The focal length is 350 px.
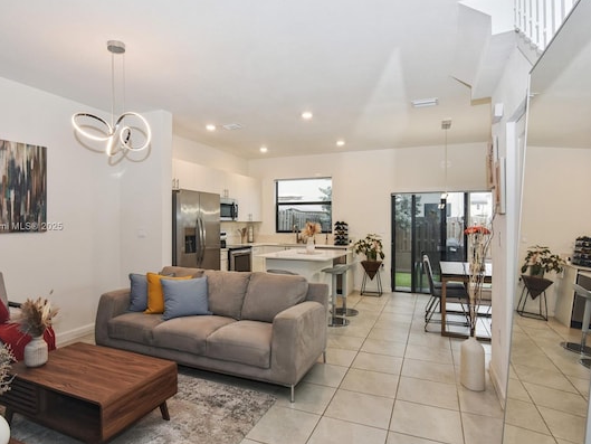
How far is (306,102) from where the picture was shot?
421 centimetres

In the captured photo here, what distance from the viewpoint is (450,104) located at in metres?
4.36

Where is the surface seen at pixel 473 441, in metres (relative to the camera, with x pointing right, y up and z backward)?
(1.12, -1.38, -2.27)

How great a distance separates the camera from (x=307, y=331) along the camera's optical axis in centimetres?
288

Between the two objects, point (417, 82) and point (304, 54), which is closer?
point (304, 54)

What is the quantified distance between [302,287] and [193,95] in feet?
8.05

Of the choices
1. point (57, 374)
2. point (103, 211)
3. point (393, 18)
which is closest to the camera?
point (57, 374)

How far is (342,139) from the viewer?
6068 mm

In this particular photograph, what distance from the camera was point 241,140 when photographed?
6081 mm

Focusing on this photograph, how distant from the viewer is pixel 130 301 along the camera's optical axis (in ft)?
11.5

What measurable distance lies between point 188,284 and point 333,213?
14.2 ft

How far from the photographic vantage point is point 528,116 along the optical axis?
1.78 meters

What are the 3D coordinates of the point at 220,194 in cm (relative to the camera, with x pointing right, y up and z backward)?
(-133, 49, -618)

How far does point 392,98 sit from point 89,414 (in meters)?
4.07

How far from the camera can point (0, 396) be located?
7.06ft

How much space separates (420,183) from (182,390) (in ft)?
18.1

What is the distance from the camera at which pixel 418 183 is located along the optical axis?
22.2 feet

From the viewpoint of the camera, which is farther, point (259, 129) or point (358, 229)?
point (358, 229)

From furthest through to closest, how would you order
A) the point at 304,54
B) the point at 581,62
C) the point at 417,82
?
the point at 417,82, the point at 304,54, the point at 581,62

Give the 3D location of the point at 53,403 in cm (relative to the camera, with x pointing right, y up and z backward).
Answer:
(-155, -116, -216)

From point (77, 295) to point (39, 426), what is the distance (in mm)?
2125

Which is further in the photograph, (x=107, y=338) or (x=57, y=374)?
(x=107, y=338)

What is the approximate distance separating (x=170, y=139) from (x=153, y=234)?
1.26 meters
